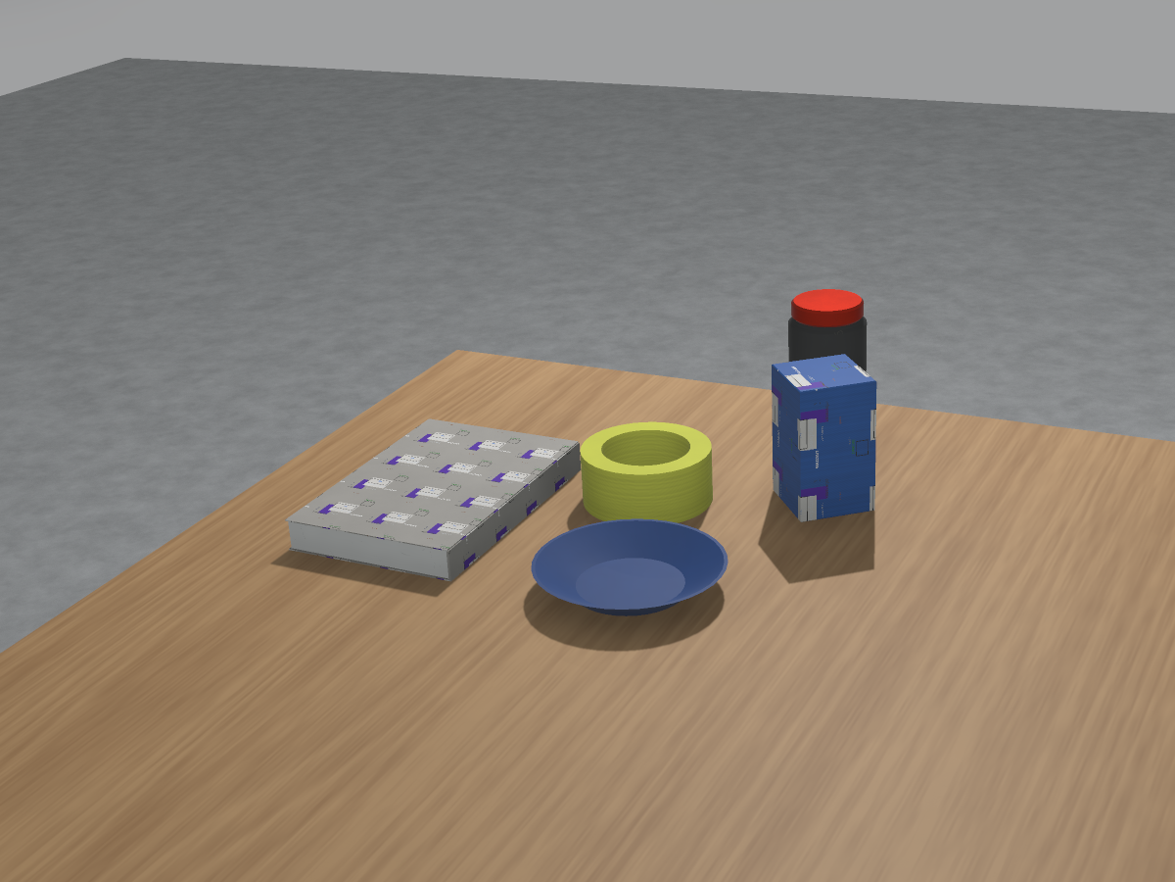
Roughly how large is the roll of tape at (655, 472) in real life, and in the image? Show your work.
Real size ≈ 10.8 cm
Edge pixels: (582, 472), (711, 472)
Size in pixels = 711 − 582 = 129 px
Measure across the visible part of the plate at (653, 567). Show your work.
Real size ≈ 15.0 cm
Edge pixels: (532, 567), (726, 567)
Size in pixels = 726 − 532 = 194 px
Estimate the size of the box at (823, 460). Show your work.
Real size ≈ 13.4 cm
Edge pixels: (823, 357), (823, 517)
Size in pixels = 517 − 357 = 160 px
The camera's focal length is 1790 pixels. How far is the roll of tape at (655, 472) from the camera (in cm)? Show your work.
Depth = focal length × real size / size in pixels = 1790 × 10.8 / 129 = 149.9 cm
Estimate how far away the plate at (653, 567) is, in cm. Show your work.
Depth = focal length × real size / size in pixels = 1790 × 15.0 / 194 = 138.4 cm
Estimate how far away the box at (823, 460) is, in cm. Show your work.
Depth = focal length × real size / size in pixels = 1790 × 13.4 / 160 = 149.9 cm
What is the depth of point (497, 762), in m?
1.178
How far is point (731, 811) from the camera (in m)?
1.114
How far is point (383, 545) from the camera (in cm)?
143.8
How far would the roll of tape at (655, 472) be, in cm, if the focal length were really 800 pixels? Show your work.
Depth = focal length × real size / size in pixels = 800 × 10.8 / 129 = 67.0 cm
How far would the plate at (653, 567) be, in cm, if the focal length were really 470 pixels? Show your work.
Depth = focal length × real size / size in pixels = 470 × 15.0 / 194 = 36.3 cm
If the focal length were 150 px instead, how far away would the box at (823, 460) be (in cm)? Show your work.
Depth = focal length × real size / size in pixels = 150 × 13.4 / 160 = 12.6 cm
